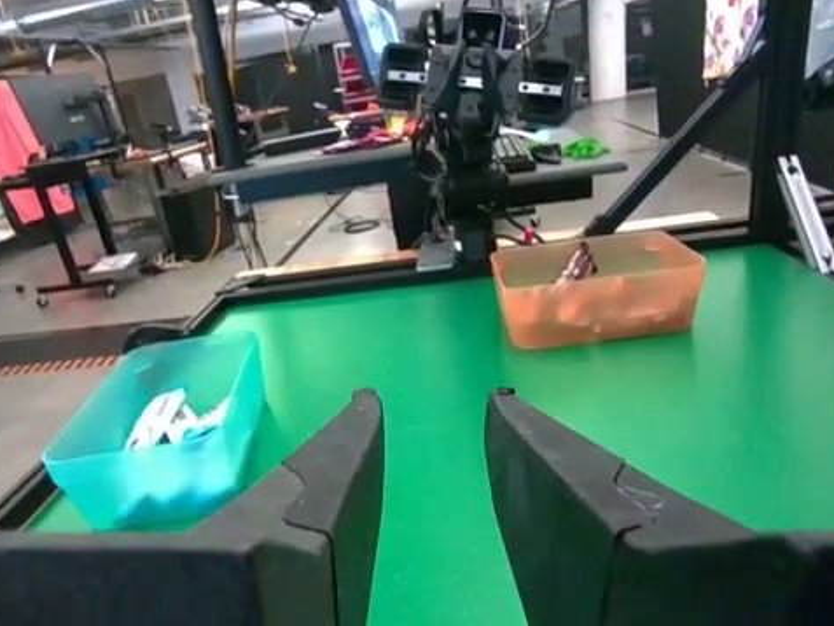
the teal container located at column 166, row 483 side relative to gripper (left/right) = left
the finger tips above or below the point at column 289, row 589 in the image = above
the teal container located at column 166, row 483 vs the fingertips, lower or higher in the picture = lower
